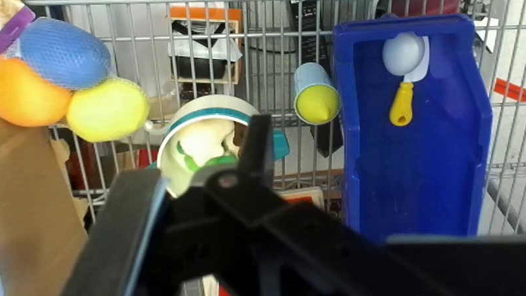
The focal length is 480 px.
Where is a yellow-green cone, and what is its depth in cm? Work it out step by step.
Position in the image: (318, 99)
Edge pixels: (317, 84), (317, 124)
Apparent size = 124 - 84 = 40 px
Actual size ≈ 4.0 cm
Depth = focal length × actual size / apparent size = 480 × 4.0 / 40 = 48.0 cm
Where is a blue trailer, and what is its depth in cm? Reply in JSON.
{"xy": [411, 178], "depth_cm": 61.8}
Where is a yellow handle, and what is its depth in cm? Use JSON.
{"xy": [401, 107], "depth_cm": 56.2}
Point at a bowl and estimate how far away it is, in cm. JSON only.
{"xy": [208, 107], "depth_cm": 52.1}
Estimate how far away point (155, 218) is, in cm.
10.1
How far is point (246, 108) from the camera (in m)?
0.540
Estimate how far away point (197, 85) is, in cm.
94.7
